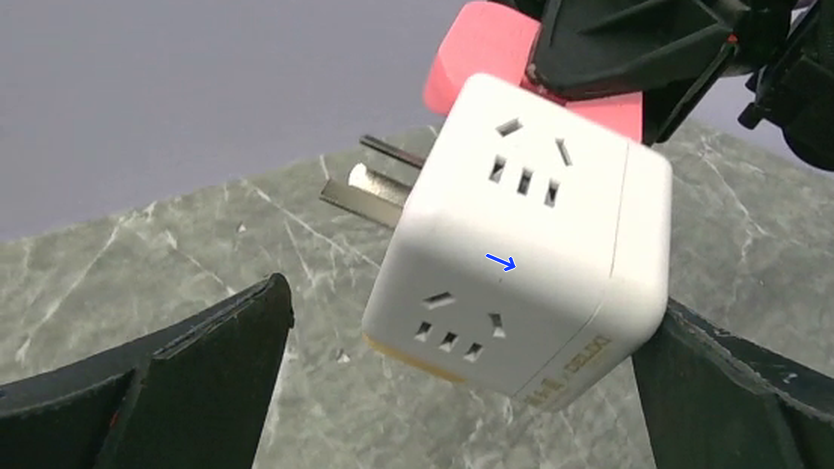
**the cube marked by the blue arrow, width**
6 centimetres.

